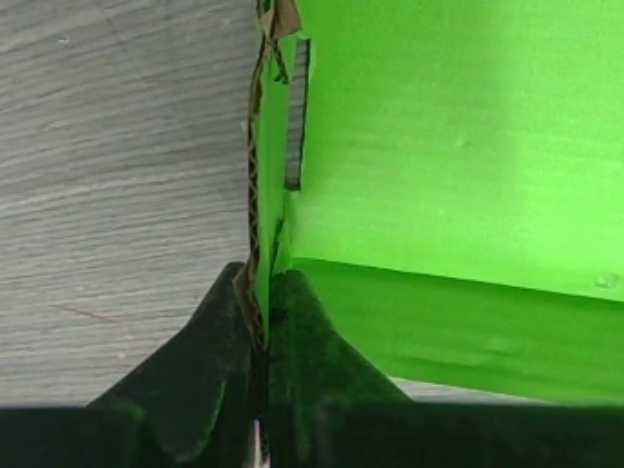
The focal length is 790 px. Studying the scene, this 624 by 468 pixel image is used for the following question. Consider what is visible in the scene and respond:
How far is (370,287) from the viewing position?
0.166 metres

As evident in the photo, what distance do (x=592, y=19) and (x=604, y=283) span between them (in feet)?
0.202

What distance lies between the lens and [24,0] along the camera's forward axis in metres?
0.131

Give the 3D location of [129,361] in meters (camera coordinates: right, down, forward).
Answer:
(-0.049, 0.034, 0.209)

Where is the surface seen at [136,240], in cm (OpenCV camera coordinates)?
(-3.9, 0.1, 17.2)

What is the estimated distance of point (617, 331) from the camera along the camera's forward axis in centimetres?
16.4

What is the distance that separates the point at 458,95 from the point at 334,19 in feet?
0.083

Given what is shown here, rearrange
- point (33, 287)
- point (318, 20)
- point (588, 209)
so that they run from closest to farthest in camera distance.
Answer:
point (318, 20), point (588, 209), point (33, 287)

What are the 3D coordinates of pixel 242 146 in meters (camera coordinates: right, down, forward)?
(-0.013, -0.017, 0.149)

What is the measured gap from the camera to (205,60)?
136 millimetres

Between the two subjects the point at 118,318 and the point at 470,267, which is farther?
the point at 118,318

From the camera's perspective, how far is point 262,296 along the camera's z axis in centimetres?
12.2

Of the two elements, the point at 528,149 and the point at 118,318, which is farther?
the point at 118,318

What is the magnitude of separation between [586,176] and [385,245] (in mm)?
41

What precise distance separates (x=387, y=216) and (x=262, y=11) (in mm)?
50

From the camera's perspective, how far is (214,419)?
7.5 centimetres

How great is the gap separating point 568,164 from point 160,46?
75 mm

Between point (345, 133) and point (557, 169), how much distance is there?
39 mm

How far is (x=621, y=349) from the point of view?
16.3cm

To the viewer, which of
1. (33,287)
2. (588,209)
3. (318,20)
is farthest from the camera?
(33,287)

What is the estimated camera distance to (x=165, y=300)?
18.7 cm

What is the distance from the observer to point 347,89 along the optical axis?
13.5 centimetres
